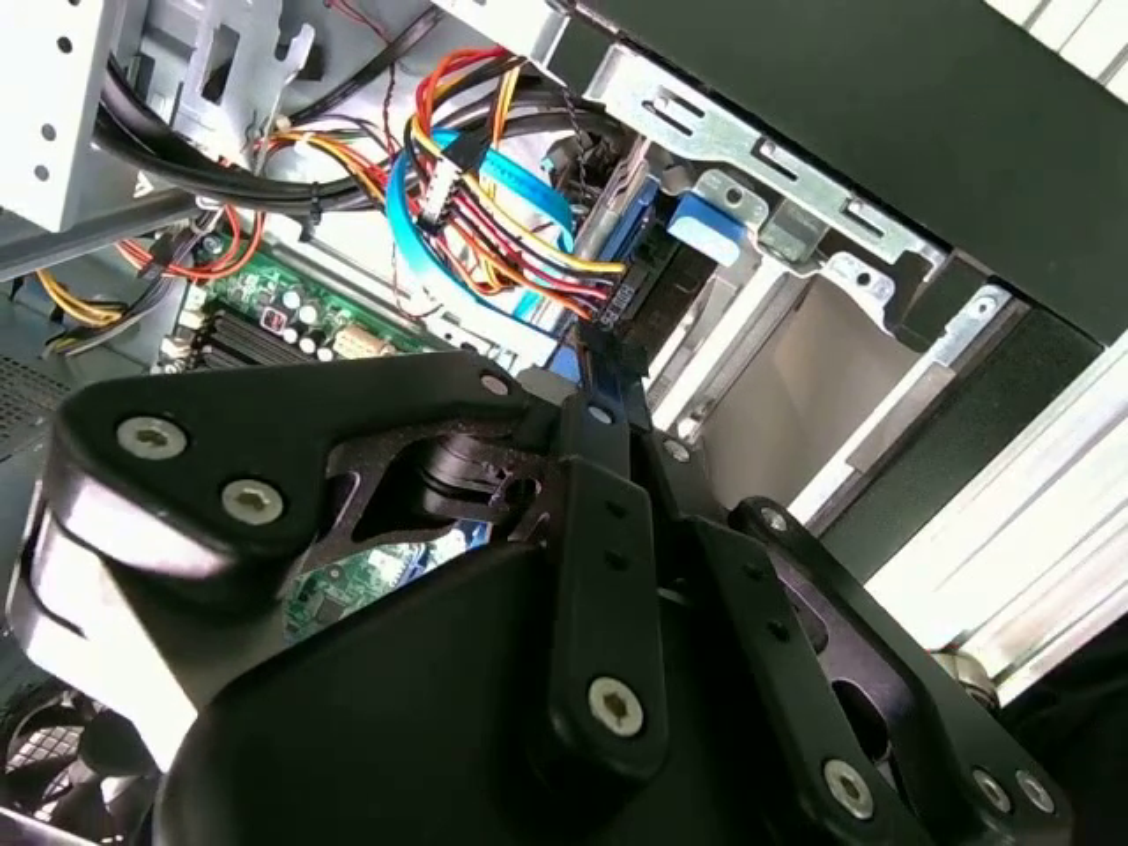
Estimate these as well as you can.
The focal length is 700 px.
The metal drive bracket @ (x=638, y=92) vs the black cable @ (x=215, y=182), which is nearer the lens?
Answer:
Pretty sure it's the metal drive bracket.
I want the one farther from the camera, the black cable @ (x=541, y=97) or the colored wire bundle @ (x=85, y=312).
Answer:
Looks like the colored wire bundle.
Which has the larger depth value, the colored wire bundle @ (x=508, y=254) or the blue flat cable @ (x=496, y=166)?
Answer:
The blue flat cable is further away.
